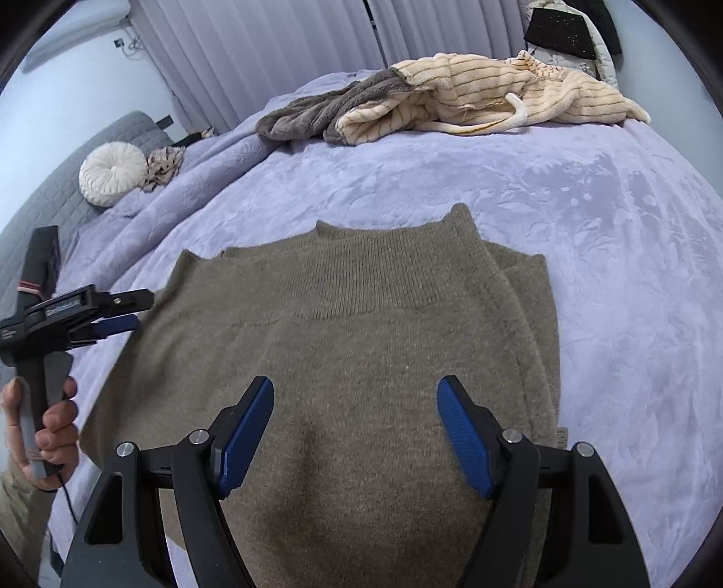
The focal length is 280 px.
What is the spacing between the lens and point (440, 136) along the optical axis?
325 millimetres

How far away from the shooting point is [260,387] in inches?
4.20

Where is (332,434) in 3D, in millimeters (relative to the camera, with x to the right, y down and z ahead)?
(-12, 71, 146)

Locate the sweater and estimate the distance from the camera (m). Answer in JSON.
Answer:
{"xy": [362, 339], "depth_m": 0.180}

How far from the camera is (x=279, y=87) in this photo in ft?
4.056

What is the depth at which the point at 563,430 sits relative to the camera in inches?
3.92

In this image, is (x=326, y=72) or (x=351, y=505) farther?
(x=326, y=72)

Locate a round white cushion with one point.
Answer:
(113, 174)

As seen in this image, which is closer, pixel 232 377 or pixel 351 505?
pixel 351 505

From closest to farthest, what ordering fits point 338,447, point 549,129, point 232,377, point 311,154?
point 338,447
point 232,377
point 549,129
point 311,154

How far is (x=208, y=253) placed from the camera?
1.063 feet

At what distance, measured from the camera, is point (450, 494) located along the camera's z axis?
0.343ft

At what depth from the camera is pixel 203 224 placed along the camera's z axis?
0.397 meters

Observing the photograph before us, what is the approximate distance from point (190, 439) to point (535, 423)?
0.481ft

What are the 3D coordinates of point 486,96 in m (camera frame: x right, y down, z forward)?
(0.205, -0.327, 0.298)

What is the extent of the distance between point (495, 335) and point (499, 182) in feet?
0.553

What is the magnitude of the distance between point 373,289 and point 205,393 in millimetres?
155

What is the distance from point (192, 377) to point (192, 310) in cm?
9.1

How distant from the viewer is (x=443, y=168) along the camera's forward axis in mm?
252
